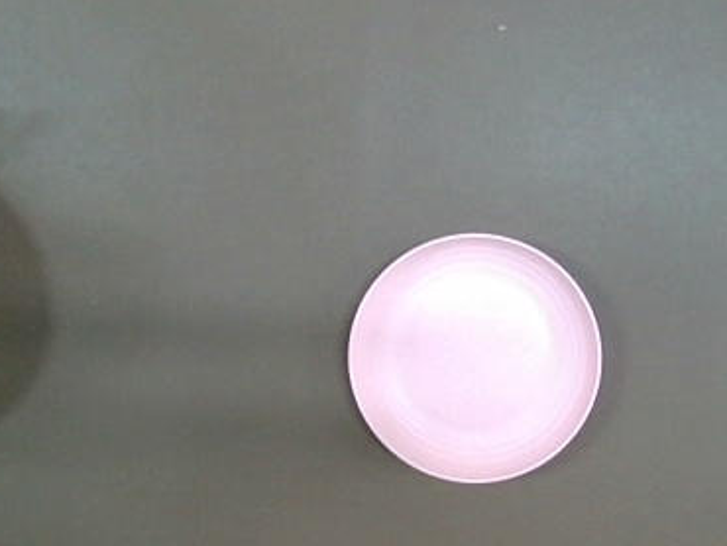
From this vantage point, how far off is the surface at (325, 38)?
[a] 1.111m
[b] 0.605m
[b]
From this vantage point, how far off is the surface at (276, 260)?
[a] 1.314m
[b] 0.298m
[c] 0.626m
[c]
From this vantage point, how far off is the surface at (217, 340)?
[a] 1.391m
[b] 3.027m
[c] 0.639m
[c]
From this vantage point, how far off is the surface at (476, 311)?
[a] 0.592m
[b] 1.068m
[a]
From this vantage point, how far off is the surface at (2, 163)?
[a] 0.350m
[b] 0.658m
[b]
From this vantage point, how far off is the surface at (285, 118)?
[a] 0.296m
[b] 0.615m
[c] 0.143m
[b]
